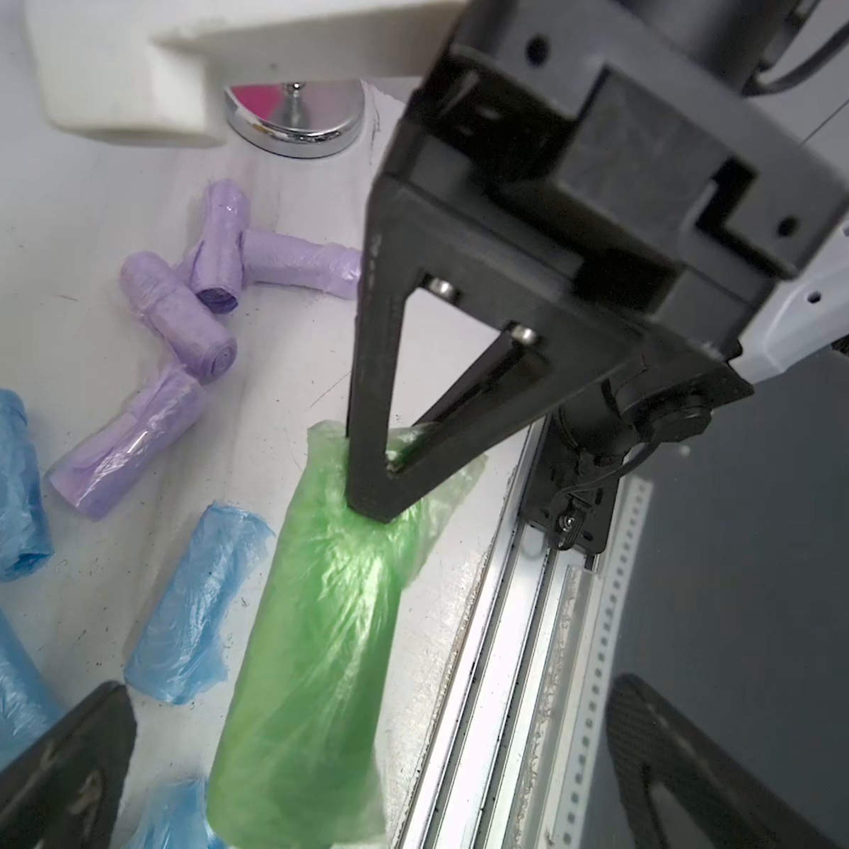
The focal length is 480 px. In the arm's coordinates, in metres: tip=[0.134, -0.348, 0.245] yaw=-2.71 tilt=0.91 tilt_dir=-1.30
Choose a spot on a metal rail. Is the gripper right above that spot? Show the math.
Metal rail: at (501, 661)
Where the gripper would land: (332, 686)
Offset right in the picture ~ 0.147 m
Offset up in the picture ~ 0.004 m
Picture right, in the arm's axes = (cos(yaw), sin(yaw)) = (cos(-2.71), sin(-2.71)) = (-0.908, -0.418)
Picture up, in the arm's axes = (-sin(yaw), cos(yaw)) = (0.418, -0.908)
Move = offset right * picture right + offset up * picture up = 0.147 * (-0.908, -0.418) + 0.004 * (0.418, -0.908) = (-0.132, -0.065) m
Target = tip + move = (0.134, -0.348) + (-0.132, -0.065) = (0.002, -0.413) m
Distance to move = sqrt((-0.132)**2 + (-0.065)**2) = 0.147 m
Lined up (within 0.02 m)? 0.147 >= 0.02, so no
